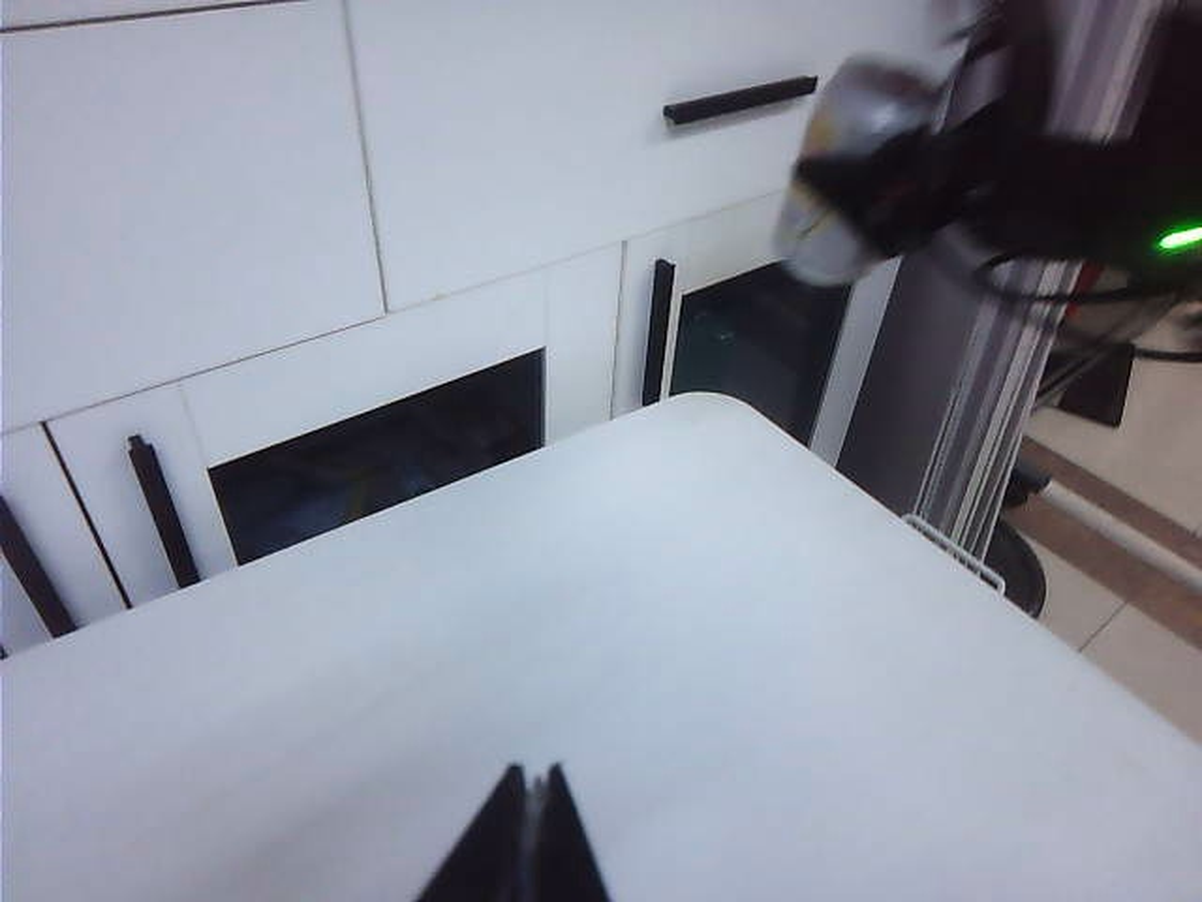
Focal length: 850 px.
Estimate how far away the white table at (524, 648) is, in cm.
50.3
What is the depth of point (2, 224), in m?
0.39
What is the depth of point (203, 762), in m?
0.44
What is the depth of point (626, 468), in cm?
63.2
